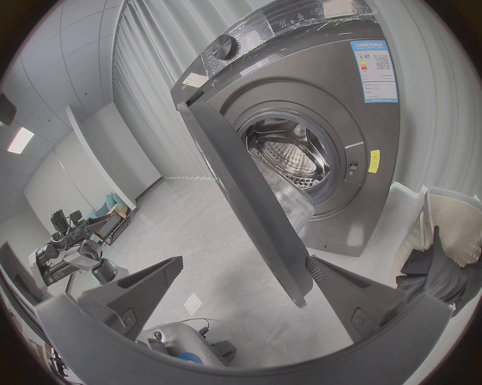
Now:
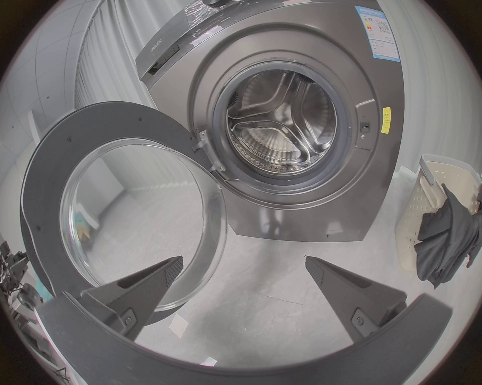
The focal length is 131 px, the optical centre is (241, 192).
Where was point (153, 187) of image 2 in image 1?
[188, 177]
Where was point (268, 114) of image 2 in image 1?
[287, 131]
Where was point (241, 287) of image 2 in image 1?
[247, 273]
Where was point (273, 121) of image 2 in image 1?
[290, 138]
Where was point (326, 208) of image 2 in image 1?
[322, 223]
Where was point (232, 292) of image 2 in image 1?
[240, 277]
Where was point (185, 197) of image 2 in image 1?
[216, 191]
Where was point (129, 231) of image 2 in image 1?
[164, 215]
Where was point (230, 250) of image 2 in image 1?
[245, 243]
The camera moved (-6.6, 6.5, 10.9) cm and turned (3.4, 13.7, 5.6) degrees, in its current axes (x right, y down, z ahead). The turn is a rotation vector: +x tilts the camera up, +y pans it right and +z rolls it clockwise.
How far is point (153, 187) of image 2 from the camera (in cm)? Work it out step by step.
In image 1: (188, 177)
Lens distortion: too large to triangulate
Depth by eye ≈ 190.8 cm
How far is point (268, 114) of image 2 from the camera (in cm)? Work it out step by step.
In image 1: (287, 131)
Lens distortion: too large to triangulate
Depth by eye ≈ 48.7 cm
